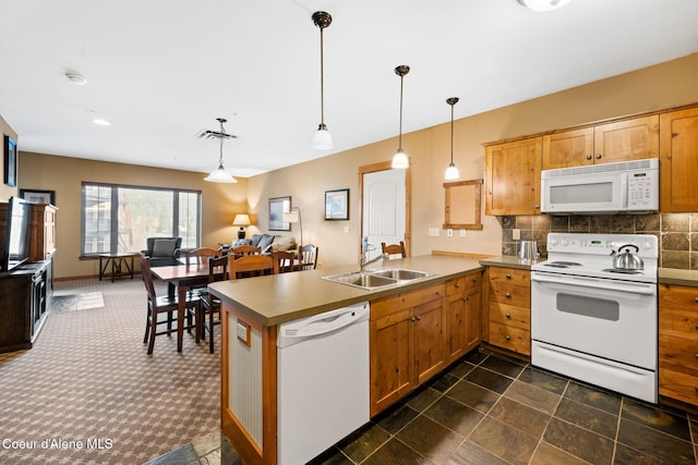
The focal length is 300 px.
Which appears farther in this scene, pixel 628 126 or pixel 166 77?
pixel 166 77

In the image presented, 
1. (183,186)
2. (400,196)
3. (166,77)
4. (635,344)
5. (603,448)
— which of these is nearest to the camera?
(603,448)

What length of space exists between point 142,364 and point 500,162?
156 inches

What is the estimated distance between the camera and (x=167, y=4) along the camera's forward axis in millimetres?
1850

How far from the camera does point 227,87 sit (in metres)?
2.96

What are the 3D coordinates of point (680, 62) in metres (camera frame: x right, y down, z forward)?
(2.62, -1.35, 2.37)

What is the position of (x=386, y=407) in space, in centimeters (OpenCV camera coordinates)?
(24, 113, 193)

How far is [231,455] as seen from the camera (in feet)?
5.43

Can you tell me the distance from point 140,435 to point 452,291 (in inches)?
91.9

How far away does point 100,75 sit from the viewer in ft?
9.00

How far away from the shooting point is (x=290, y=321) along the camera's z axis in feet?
4.56

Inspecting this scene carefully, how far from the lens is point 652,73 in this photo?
248cm

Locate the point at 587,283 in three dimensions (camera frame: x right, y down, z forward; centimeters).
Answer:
(181, 39, 227)

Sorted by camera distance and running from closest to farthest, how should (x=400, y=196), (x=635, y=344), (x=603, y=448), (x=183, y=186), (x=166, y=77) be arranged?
(x=603, y=448), (x=635, y=344), (x=166, y=77), (x=400, y=196), (x=183, y=186)

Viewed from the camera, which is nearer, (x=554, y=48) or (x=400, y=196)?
(x=554, y=48)

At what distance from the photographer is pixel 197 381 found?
8.02 feet

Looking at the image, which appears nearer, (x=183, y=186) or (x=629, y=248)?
(x=629, y=248)

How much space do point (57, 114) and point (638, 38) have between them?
5.95 metres

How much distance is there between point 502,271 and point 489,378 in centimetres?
93

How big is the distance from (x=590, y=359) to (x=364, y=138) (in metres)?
3.74

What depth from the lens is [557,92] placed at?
9.66ft

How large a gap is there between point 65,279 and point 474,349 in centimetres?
784

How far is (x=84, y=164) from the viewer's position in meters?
6.37
